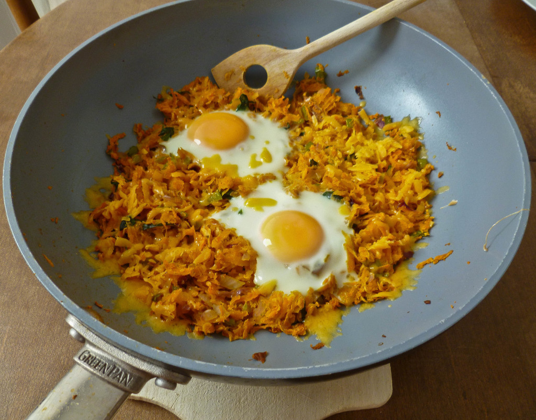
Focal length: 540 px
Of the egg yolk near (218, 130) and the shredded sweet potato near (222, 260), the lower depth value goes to the shredded sweet potato.
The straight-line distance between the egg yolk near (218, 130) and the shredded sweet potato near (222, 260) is 9.6 cm.
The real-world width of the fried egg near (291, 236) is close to 7.9 cm.
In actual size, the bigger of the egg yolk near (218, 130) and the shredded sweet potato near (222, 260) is the shredded sweet potato.
